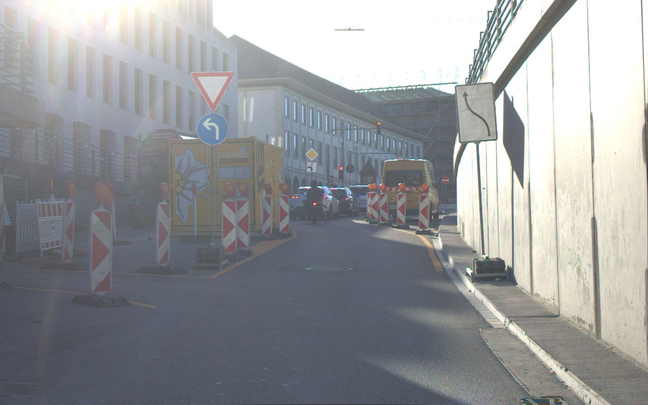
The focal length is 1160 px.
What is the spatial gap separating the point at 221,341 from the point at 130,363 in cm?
150

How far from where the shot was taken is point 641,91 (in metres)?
8.99

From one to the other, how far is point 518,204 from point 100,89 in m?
45.5

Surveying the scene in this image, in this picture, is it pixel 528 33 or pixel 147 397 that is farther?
pixel 528 33

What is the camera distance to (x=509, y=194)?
1828 cm

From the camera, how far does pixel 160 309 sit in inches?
553

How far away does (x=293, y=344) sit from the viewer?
1104cm

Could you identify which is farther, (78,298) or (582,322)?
(78,298)

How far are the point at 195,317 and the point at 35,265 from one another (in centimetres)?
825

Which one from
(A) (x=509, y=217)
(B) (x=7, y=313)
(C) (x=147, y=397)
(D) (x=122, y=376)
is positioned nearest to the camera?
(C) (x=147, y=397)

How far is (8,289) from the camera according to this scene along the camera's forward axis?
16.2 meters

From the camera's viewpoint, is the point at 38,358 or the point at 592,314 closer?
the point at 38,358

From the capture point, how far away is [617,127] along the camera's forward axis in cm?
982

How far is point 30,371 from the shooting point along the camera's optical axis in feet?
30.6

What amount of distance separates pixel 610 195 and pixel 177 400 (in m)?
4.34

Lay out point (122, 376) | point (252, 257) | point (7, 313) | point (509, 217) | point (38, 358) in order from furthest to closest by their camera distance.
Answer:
point (252, 257)
point (509, 217)
point (7, 313)
point (38, 358)
point (122, 376)

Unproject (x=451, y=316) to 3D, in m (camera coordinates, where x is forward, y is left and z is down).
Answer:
(13.44, -1.50, 1.37)

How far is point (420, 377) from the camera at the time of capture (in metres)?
9.30

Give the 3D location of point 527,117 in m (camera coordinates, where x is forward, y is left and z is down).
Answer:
(15.62, -2.77, -1.09)

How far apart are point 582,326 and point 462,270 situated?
29.2ft

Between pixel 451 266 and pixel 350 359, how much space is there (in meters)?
11.3

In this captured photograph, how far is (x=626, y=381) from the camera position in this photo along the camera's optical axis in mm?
8427

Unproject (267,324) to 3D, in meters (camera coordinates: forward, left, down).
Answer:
(12.62, 0.59, 1.37)
